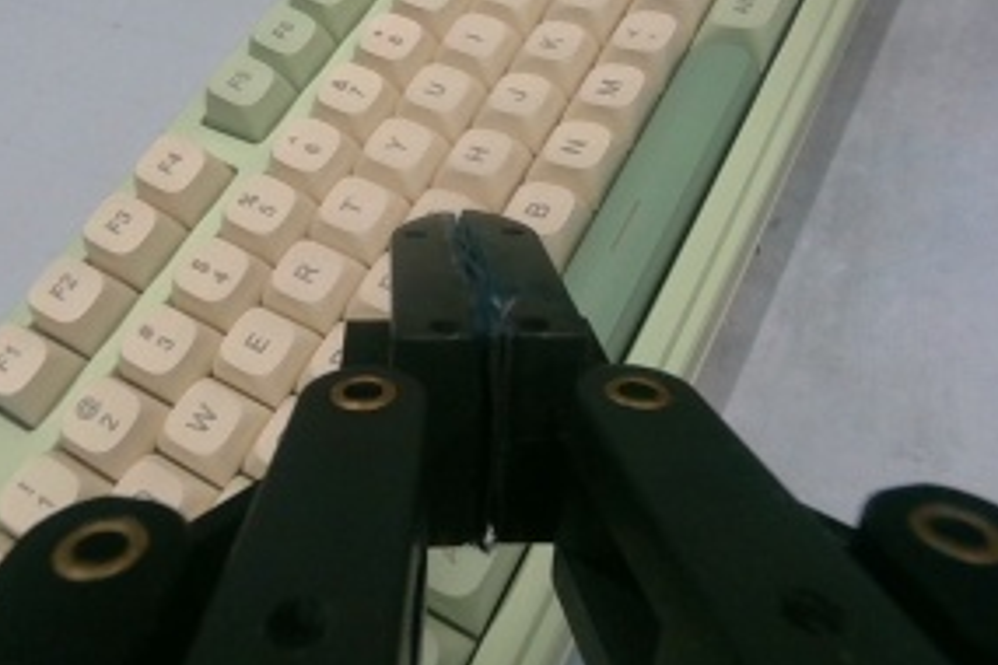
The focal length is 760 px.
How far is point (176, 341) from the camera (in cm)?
15.7
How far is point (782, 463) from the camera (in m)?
0.152
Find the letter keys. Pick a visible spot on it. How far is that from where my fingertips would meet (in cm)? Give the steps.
Where the fingertips would meet: pixel (451, 297), depth ≈ 10.8 cm
Letter keys: pixel (372, 173), depth ≈ 17.4 cm
Ahead = object depth - fingertip depth = 17.4 - 10.8 = 6.6 cm
Right of the fingertips ≈ -1.5 cm
Down from the fingertips ≈ -3.1 cm
Distance = √(ahead² + right² + down²) = √(6.6² + (-1.5)² + (-3.1)²) = 7.4 cm
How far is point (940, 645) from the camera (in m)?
0.055
